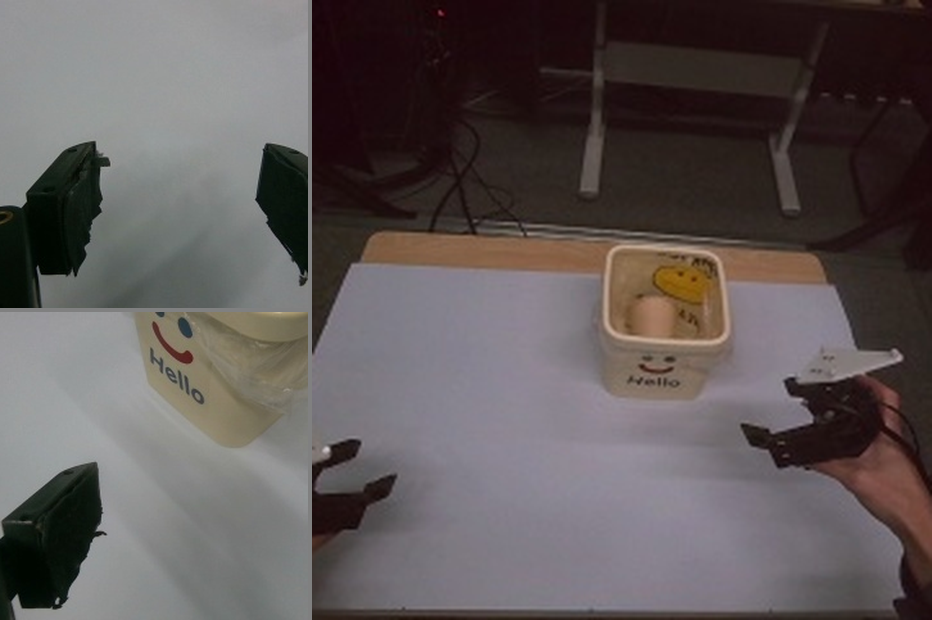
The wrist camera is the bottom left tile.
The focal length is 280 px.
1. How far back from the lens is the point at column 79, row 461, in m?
Close to 0.267 meters.
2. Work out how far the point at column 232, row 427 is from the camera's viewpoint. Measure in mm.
It's about 230 millimeters away.
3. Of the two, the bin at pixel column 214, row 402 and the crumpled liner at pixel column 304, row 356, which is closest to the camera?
It's the crumpled liner.
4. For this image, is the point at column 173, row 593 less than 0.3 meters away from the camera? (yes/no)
yes
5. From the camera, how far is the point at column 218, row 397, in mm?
Looks like 209 millimeters.
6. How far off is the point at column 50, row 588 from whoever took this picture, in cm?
I'd estimate 7.0 centimeters.
